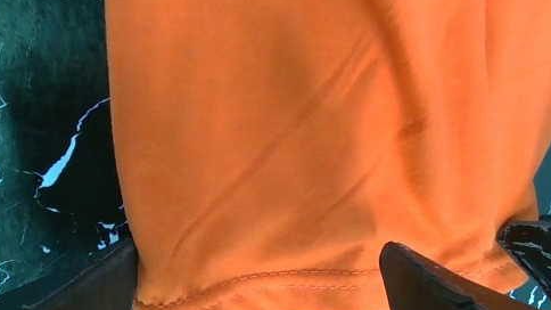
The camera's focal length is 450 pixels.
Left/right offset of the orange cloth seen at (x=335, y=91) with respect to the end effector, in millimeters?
That's 25 millimeters right.

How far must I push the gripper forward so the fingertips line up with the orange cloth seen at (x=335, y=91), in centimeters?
3.8 centimeters.

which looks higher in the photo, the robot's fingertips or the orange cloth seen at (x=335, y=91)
The orange cloth seen at (x=335, y=91) is higher in the photo.

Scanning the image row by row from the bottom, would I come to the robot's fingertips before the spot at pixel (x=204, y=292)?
No.

